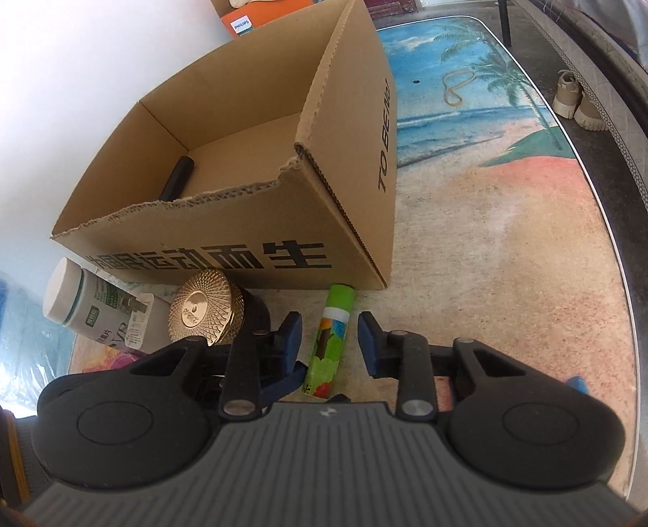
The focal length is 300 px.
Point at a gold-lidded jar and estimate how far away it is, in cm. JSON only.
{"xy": [202, 307], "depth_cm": 16.7}
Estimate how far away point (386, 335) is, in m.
0.103
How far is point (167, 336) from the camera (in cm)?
19.4
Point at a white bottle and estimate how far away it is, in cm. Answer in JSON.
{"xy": [81, 307], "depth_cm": 16.7}
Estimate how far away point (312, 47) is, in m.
0.239
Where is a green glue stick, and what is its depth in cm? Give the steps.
Pixel: (328, 345)
Endpoints: (315, 336), (343, 344)
Apparent size = sqrt((343 - 315)**2 + (344 - 336)**2) = 29 px
Real size ~ 1.6 cm
Distance = focal length * real size / apparent size = 300 * 1.6 / 29 = 16.6 cm
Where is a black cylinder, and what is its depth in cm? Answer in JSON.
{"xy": [177, 178], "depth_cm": 33.0}
